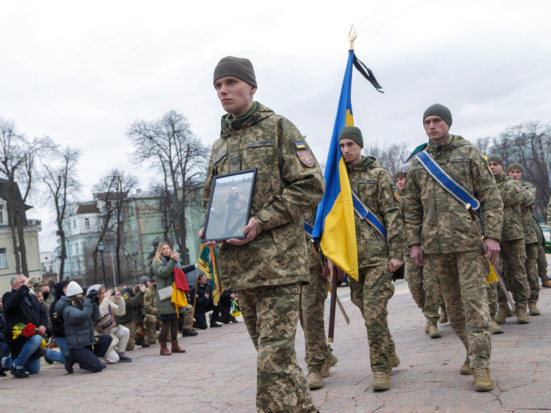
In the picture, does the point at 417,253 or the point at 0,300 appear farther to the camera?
the point at 0,300

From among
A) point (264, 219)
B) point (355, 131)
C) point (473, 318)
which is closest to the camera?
point (264, 219)

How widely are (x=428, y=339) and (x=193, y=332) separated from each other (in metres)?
6.95

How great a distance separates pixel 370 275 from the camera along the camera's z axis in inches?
196

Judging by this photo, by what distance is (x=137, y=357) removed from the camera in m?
10.1

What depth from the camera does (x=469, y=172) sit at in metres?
4.86

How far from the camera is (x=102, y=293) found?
10.5 m

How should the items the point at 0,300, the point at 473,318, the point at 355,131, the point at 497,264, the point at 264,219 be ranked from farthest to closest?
the point at 0,300 → the point at 497,264 → the point at 355,131 → the point at 473,318 → the point at 264,219

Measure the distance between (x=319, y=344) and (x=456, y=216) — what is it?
1819mm

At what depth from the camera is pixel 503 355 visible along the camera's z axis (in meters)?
5.41

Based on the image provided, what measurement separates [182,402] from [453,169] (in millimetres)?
3524

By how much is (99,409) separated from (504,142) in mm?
57615

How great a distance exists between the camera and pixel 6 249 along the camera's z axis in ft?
177

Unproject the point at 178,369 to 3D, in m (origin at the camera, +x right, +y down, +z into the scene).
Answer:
(-1.40, 2.36, 7.84)

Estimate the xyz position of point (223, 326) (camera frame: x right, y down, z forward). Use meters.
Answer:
(-1.38, 3.18, 14.40)

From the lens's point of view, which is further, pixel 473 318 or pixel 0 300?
pixel 0 300

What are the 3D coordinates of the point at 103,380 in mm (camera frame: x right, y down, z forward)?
(-2470, 2507, 7797)

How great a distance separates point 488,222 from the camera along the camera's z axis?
15.3 ft

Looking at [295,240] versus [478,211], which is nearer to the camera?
[295,240]

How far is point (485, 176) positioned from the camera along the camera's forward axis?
479 centimetres

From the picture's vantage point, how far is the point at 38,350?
966cm

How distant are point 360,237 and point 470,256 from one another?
3.27 feet

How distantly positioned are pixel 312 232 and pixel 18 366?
6.40 meters
